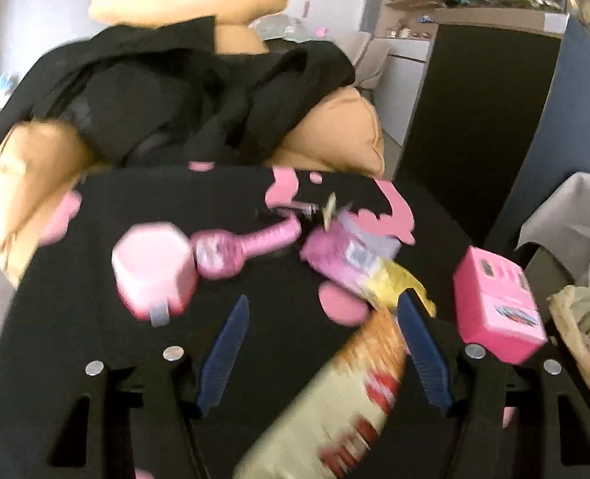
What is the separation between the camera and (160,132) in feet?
1.27

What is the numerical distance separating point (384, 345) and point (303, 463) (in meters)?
0.09

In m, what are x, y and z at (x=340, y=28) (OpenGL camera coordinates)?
(0.589, 3.014, -3.258)

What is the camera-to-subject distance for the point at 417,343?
87 mm

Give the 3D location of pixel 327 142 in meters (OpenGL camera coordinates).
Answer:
(0.052, 0.161, -0.454)

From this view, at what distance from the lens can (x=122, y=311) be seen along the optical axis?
0.18m

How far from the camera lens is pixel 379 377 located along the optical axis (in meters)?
0.15

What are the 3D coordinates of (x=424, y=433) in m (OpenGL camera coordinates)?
(0.083, -0.134, -0.147)

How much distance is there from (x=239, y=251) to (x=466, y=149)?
0.55 metres

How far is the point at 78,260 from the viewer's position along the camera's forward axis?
0.20 meters

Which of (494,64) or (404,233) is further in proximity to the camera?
(494,64)

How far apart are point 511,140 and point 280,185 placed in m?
0.42

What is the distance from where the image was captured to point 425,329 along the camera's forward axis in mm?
83

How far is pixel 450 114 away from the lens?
57.3 centimetres

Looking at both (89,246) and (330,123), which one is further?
(330,123)

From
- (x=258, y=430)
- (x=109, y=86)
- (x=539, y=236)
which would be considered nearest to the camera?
(x=258, y=430)

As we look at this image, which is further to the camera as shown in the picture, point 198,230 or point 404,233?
point 404,233

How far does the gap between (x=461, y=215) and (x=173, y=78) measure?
24.86 inches

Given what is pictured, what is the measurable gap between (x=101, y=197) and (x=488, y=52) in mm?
720

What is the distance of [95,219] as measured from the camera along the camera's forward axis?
248 millimetres

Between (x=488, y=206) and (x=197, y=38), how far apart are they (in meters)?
0.78

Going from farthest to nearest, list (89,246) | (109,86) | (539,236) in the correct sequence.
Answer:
(539,236) → (109,86) → (89,246)

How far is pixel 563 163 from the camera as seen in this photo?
1.148 feet
